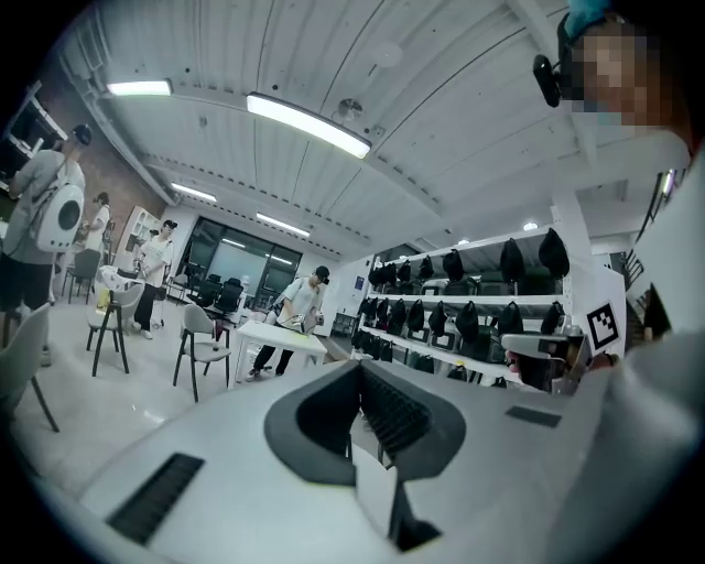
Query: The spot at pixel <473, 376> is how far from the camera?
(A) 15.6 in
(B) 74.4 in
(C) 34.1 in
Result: (B)
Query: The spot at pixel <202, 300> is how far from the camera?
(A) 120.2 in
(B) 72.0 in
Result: (A)
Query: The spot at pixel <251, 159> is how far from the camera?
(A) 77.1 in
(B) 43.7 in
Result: (A)
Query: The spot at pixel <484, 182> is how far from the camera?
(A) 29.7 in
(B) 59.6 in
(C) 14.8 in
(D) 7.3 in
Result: (B)
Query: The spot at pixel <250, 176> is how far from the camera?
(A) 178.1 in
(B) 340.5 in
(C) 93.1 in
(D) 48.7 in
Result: (C)
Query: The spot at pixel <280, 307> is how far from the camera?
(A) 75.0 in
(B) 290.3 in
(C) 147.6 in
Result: (A)
